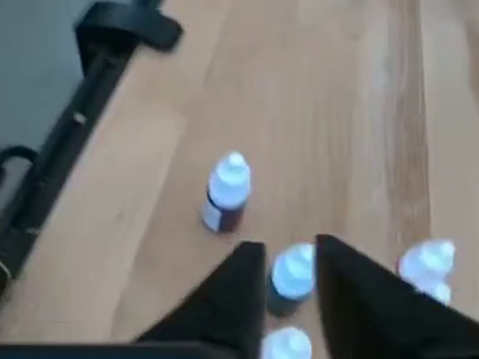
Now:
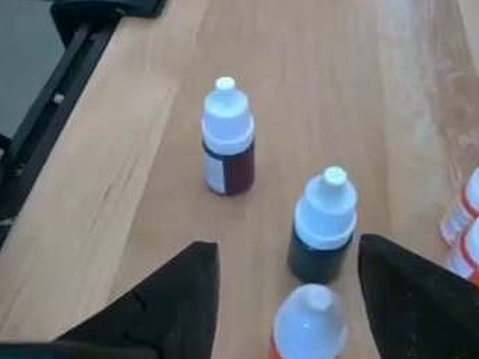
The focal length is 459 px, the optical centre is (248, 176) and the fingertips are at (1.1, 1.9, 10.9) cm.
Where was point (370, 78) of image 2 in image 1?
[344, 141]
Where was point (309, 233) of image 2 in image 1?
[283, 287]
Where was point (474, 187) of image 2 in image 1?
[405, 265]
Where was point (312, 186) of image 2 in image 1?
[289, 253]
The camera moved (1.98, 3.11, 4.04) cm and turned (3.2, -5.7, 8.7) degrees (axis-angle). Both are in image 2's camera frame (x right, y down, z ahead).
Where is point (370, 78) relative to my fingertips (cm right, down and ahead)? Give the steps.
Same point in image 1: (344, 141)
Lens distortion: small
Without the rotation = (344, 141) rotated by (-3.2, 5.7, -8.7) degrees = (388, 148)
Parallax in y = 148 - 78 = 70 px
Pixels from centre = 148 - 176 = -28 px
Depth = (focal length * move down - pixels from centre * move ahead) / parallax = (459 * 3.11 - (-28) * 4.04) / 70 = (1427.49 - (-113.12)) / 70 = 1540.61 / 70 = 22.0 cm
Right of the camera = (x - centre x) * depth / focal length = (370 - 248) * 22.0 / 459 = 5.8 cm
Down from the camera = (y - centre y) * depth / focal length = (78 - 176) * 22.0 / 459 = -4.7 cm
From the fingertips = (right, down, depth) - fingertips = (5.8, -4.7, 22.0) - (1.1, 1.9, 10.9) = (4.7, -6.6, 11.1) cm
Is that point where the fingertips would close? no
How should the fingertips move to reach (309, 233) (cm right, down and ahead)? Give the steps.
Same point in image 1: (283, 287)
Lens distortion: small
Without the rotation = (283, 287) rotated by (-3.2, 5.7, -8.7) degrees = (349, 306)
Parallax in y = 306 - 233 = 73 px
Pixels from centre = 306 - 176 = 130 px
Depth = (focal length * move down - pixels from centre * move ahead) / parallax = (459 * 3.11 - 130 * 4.04) / 73 = (1427.49 - 525.2) / 73 = 902.29 / 73 = 12.4 cm
Right of the camera = (x - centre x) * depth / focal length = (309 - 248) * 12.4 / 459 = 1.6 cm
Down from the camera = (y - centre y) * depth / focal length = (233 - 176) * 12.4 / 459 = 1.5 cm
From the fingertips = (right, down, depth) - fingertips = (1.6, 1.5, 12.4) - (1.1, 1.9, 10.9) = (0.5, -0.4, 1.5) cm
Is that point where the fingertips would close? maybe
